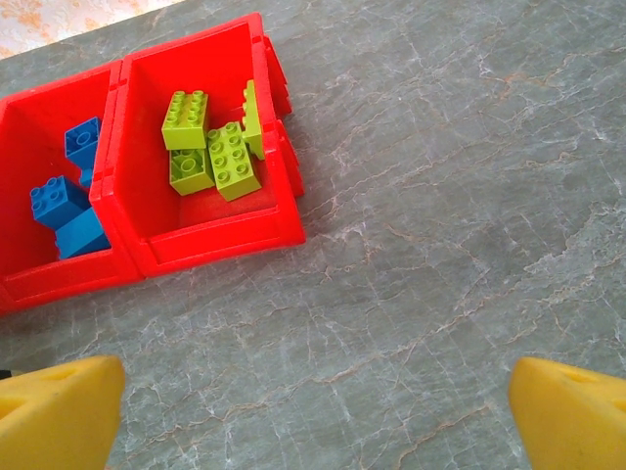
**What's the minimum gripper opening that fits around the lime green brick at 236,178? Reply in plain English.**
Edge to edge, the lime green brick at 236,178 spans 0.031 meters.

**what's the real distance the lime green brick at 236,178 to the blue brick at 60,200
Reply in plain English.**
Going straight from the lime green brick at 236,178 to the blue brick at 60,200 covers 0.148 meters.

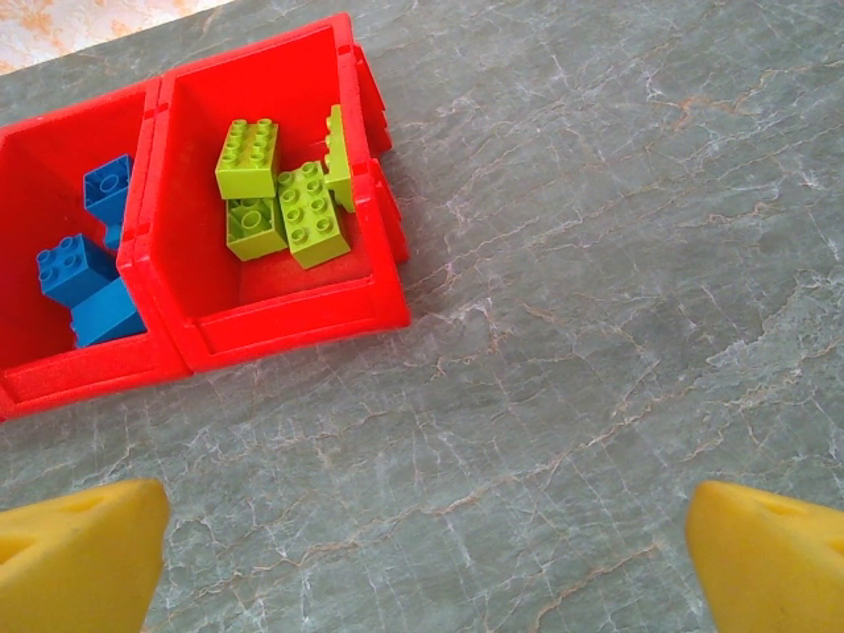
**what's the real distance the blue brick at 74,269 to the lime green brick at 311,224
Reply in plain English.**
Going straight from the blue brick at 74,269 to the lime green brick at 311,224 covers 0.147 meters.

